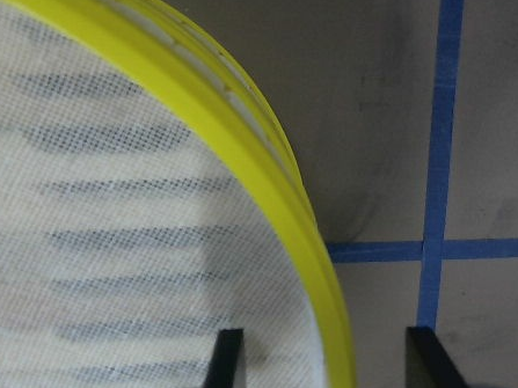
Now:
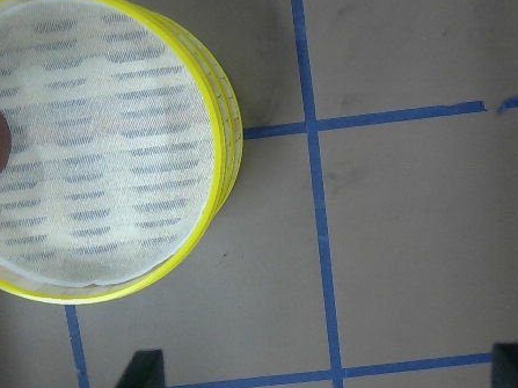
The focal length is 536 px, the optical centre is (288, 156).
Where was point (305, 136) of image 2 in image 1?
[418, 265]
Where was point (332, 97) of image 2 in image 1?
[479, 203]
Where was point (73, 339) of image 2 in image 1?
out of view
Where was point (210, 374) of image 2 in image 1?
out of view
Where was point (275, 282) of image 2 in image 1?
out of view
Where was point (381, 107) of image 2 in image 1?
out of view
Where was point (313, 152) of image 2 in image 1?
[427, 295]
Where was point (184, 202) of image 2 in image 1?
out of view
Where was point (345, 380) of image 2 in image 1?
out of view
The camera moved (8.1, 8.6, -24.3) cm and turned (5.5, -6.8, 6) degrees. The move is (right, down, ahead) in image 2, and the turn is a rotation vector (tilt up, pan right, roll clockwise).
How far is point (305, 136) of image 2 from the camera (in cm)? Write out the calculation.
Match in image 1: (418, 265)
Lens distortion: small
With the camera's turn undone = (418, 265) rotated by (-5.5, 6.8, -6) degrees = (506, 306)
Parallax in x = 506 - 305 = 201 px
Pixels from centre = 506 - 288 = 218 px
Depth = (focal length · move right - pixels from centre · move ahead) / parallax = (536 · 8.1 - 218 · (-24.3)) / 201 = (4341.6 - (-5297.4)) / 201 = 9639 / 201 = 48.0 cm
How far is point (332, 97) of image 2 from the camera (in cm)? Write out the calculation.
Match in image 1: (479, 203)
Lens distortion: small
With the camera's turn undone = (479, 203) rotated by (-5.5, 6.8, -6) degrees = (564, 234)
Parallax in x = 564 - 332 = 232 px
Pixels from centre = 564 - 288 = 276 px
Depth = (focal length · move right - pixels from centre · move ahead) / parallax = (536 · 8.1 - 276 · (-24.3)) / 232 = (4341.6 - (-6706.8)) / 232 = 11048.4 / 232 = 47.6 cm
